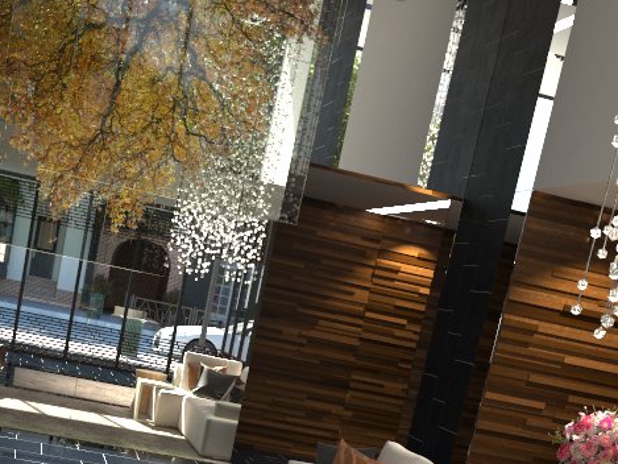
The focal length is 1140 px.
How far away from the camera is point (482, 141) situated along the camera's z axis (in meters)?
9.99

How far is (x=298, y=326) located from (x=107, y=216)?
182 inches

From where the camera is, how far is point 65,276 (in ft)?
30.5

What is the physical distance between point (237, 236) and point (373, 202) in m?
2.65

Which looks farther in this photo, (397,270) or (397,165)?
(397,270)

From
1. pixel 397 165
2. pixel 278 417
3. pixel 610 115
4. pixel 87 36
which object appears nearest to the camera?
pixel 610 115

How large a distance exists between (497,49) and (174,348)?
143 inches

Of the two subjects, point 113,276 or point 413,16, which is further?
point 413,16

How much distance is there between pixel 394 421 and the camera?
13.0 metres

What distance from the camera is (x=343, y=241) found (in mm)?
12877

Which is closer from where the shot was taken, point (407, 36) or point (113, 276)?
point (113, 276)

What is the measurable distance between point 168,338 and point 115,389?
0.61 meters

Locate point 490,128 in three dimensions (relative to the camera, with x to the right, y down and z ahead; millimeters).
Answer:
(1472, -794, 9891)

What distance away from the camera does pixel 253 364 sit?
12.6 meters

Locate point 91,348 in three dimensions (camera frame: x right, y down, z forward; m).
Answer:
(-1.78, 0.93, 9.32)

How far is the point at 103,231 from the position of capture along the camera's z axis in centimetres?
846

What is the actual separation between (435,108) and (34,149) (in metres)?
3.44

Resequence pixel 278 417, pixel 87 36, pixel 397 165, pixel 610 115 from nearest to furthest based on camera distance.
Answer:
pixel 610 115 → pixel 87 36 → pixel 397 165 → pixel 278 417

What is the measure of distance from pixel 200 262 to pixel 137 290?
57cm

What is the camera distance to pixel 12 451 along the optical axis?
30.0ft

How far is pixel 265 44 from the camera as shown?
877 cm

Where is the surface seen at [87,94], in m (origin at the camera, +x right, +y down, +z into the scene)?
(-1.57, -0.94, 8.46)

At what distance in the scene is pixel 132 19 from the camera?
8.55 meters
